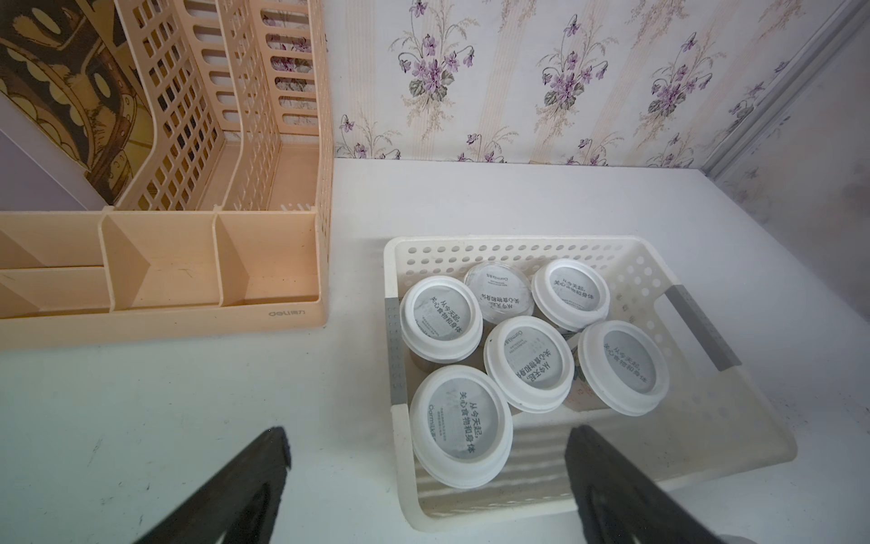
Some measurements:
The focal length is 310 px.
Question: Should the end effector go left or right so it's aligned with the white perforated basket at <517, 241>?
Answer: I'd say right.

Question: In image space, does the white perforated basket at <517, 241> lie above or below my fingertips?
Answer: In the image, the white perforated basket at <517, 241> is above the fingertips.

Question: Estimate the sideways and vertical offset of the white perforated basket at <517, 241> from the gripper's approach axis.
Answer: To center the white perforated basket at <517, 241> on the tool axis, the gripper moves 9.2 cm to the right and 3.3 cm down.

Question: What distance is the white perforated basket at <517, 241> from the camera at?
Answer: 31.9 cm, roughly.

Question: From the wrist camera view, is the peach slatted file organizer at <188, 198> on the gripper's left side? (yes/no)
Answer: Yes.

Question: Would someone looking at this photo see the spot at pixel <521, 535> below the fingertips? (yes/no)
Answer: Yes.

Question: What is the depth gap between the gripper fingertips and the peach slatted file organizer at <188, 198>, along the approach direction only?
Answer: The peach slatted file organizer at <188, 198> is 29.8 cm ahead.

